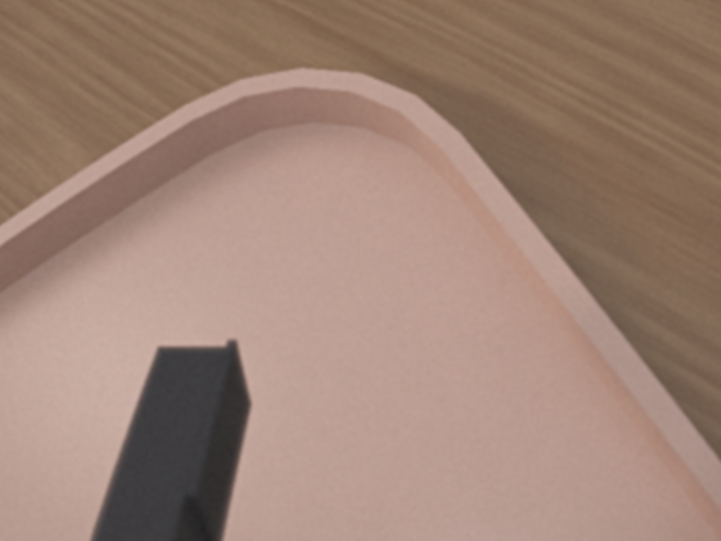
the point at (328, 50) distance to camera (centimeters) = 23.1
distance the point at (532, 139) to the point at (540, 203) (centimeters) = 1.9
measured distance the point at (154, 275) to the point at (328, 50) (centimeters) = 8.0
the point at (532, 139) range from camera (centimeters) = 20.5
